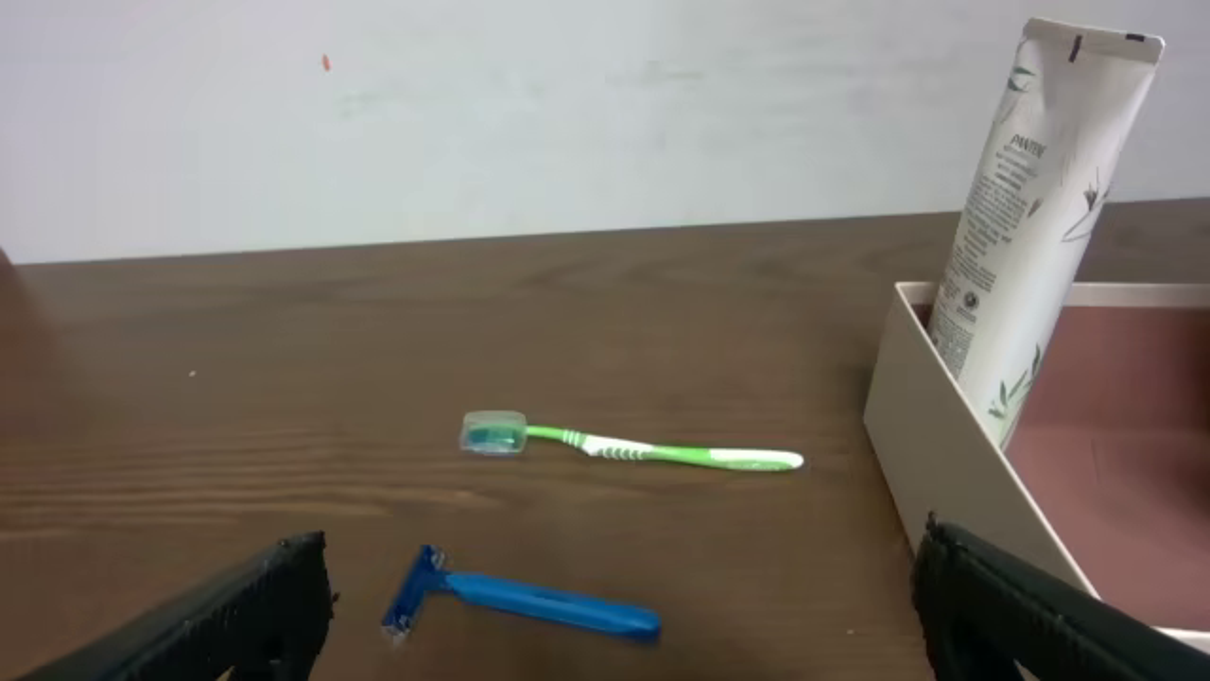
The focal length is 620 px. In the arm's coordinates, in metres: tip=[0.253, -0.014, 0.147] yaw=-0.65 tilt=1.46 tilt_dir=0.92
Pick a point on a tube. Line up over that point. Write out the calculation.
Tube: pixel (1082, 74)
Spot straight below the gripper: below the image
Error right in the image ~ 0.170 m
Error up in the image ~ 0.172 m
Image right, in the arm's axes = (cos(yaw), sin(yaw)) = (cos(-0.65), sin(-0.65)) = (0.796, -0.605)
Image up, in the arm's axes = (-sin(yaw), cos(yaw)) = (0.605, 0.796)
Move = error right * image right + error up * image up = 0.170 * (0.796, -0.605) + 0.172 * (0.605, 0.796) = (0.239, 0.034) m
New position = tip + move = (0.253, -0.014) + (0.239, 0.034) = (0.492, 0.020) m
Length of the move = sqrt(0.239**2 + 0.034**2) = 0.241 m
Already lined up (within 0.02 m)? 0.241 >= 0.02, so no
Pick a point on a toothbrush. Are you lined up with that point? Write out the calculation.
Toothbrush: pixel (498, 432)
Spot straight below the gripper: below the image
Error right in the image ~ -0.064 m
Error up in the image ~ 0.204 m
Image right, in the arm's axes = (cos(yaw), sin(yaw)) = (cos(-0.65), sin(-0.65)) = (0.796, -0.605)
Image up, in the arm's axes = (-sin(yaw), cos(yaw)) = (0.605, 0.796)
Move = error right * image right + error up * image up = -0.064 * (0.796, -0.605) + 0.204 * (0.605, 0.796) = (0.072, 0.201) m
New position = tip + move = (0.253, -0.014) + (0.072, 0.201) = (0.325, 0.187) m
Length of the move = sqrt(0.072**2 + 0.201**2) = 0.214 m
Lined up (within 0.02 m)? 0.214 >= 0.02, so no
